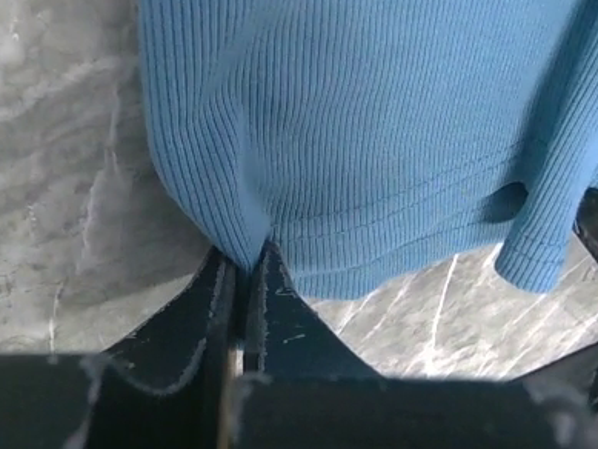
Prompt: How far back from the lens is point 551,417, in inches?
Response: Looks like 1.3 in.

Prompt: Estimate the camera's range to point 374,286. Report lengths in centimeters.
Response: Somewhere near 17.9 cm.

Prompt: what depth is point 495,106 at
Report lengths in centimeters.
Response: It's about 16.1 cm away.

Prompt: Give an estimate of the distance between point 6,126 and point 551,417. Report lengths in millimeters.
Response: That's roughly 100 mm.

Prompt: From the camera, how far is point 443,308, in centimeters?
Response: 22.9 cm, roughly.

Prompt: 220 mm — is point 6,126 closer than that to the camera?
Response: yes

